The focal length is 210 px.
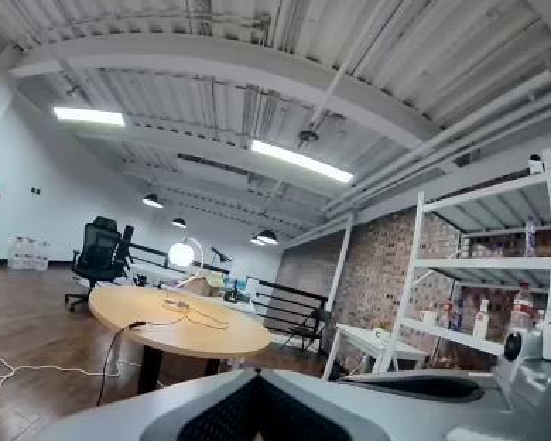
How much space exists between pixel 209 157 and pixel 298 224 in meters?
2.832

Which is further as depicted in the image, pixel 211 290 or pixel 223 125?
pixel 223 125

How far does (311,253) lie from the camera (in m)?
5.257

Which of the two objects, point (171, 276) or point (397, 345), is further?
point (171, 276)

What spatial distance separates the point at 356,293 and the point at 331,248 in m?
1.485

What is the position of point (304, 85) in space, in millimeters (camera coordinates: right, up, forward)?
(253, 1149, 1730)

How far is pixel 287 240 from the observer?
5.741 meters

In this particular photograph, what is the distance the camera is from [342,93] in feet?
5.837

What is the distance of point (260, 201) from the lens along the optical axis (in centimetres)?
517.5

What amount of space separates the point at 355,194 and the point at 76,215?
18.435 feet

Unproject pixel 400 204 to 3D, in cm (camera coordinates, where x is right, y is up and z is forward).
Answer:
(170.9, 26.9, 278.2)

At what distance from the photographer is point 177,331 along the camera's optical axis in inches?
28.18

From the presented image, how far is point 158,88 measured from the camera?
8.048 ft

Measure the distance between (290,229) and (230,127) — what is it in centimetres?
304.9

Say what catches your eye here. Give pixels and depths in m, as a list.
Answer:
- lamp [181,255]: 1.029 m

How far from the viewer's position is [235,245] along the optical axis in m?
5.280

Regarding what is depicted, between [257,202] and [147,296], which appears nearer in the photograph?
[147,296]

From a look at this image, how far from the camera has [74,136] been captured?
10.338ft
